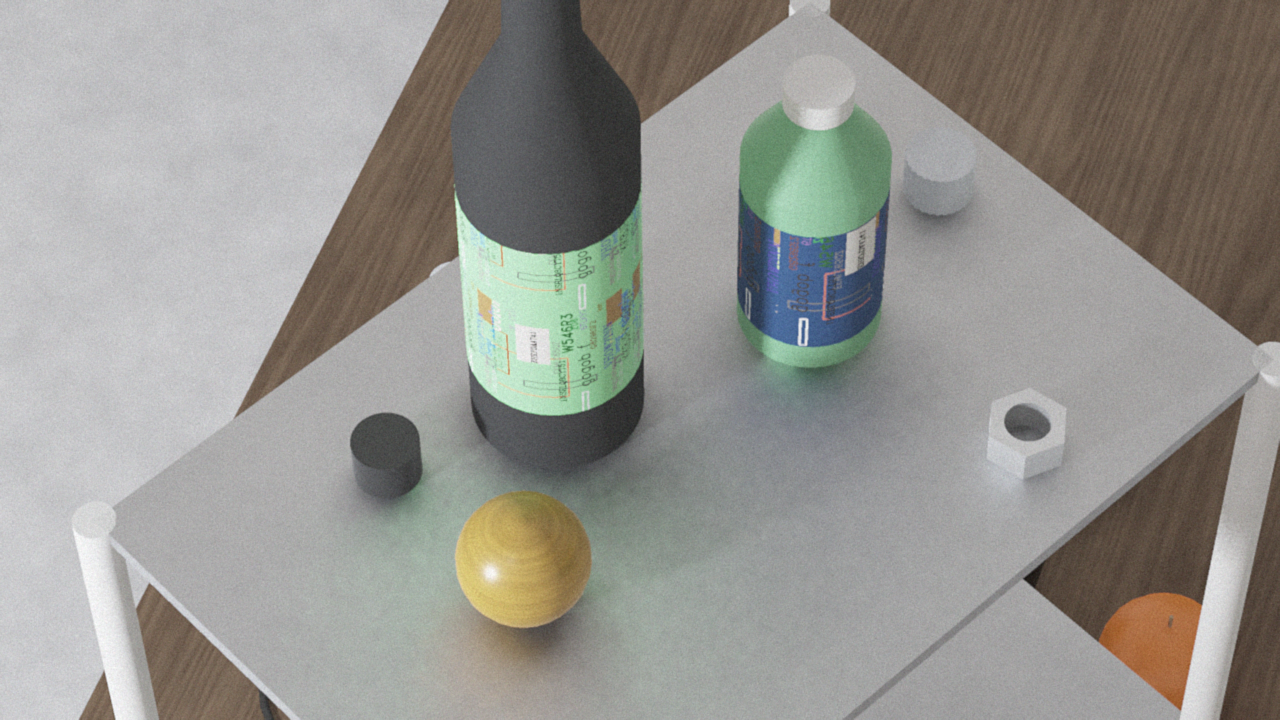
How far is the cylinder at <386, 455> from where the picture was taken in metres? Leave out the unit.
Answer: 1.64
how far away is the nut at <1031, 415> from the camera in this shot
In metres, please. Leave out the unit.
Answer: 1.67
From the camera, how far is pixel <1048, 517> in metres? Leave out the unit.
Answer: 1.65
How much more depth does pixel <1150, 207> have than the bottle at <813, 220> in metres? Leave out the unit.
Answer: 0.94
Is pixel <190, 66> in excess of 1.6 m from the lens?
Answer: yes
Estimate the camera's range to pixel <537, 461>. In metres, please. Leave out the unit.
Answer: 1.66
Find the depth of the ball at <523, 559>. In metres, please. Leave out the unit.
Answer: 1.57
